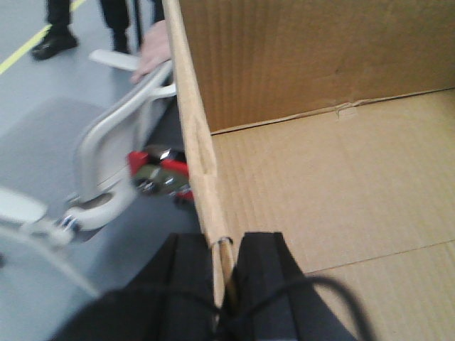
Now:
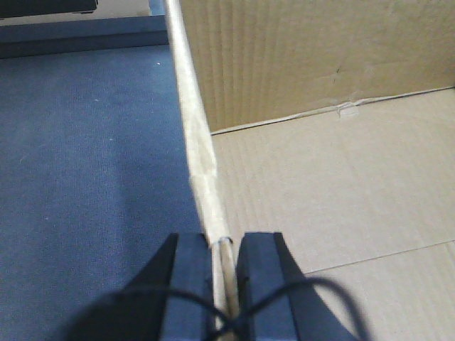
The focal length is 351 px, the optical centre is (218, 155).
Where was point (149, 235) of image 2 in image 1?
[148, 235]
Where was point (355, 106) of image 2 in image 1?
[354, 106]
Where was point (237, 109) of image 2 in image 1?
[236, 110]
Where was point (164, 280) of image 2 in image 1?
on the gripper
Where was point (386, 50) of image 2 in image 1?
[385, 51]
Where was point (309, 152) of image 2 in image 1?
[308, 152]
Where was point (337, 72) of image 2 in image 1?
[336, 72]
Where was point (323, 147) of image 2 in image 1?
[322, 147]
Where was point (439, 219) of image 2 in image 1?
[437, 220]
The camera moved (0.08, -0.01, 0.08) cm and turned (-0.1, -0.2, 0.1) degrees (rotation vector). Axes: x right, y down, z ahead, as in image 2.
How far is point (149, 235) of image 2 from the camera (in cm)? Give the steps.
Match in image 1: (148, 235)
Lens distortion: small
Without the rotation = (148, 235) rotated by (0.1, 0.2, -0.1) degrees = (149, 234)
Shift in y = 234 - 235 = -1 px, too small to triangulate
Estimated depth ~ 49.3 cm
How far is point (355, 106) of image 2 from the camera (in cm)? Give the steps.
Match in image 1: (354, 106)
Lens distortion: small
Without the rotation = (354, 106) rotated by (0.1, 0.2, -0.1) degrees = (355, 105)
Shift in y = 105 - 106 = -1 px, too small to triangulate
Estimated depth ~ 36.1 cm
